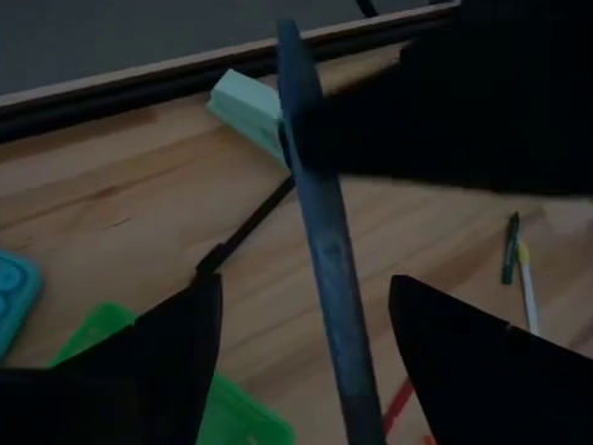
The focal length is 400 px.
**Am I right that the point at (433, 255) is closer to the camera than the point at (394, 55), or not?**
Yes.

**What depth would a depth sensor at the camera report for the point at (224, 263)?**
333 mm or so.

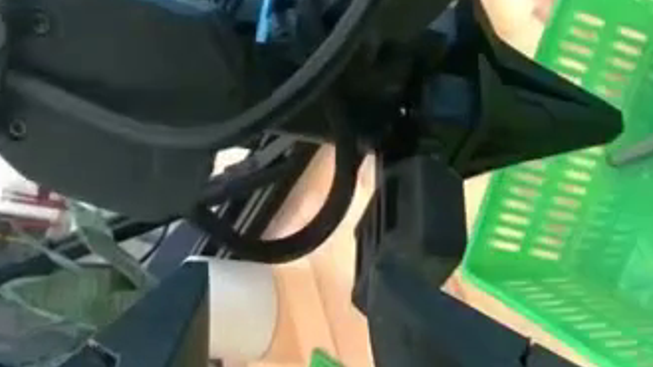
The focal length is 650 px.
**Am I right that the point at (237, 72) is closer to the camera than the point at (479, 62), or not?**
Yes.

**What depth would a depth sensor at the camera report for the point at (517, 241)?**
333 mm or so.

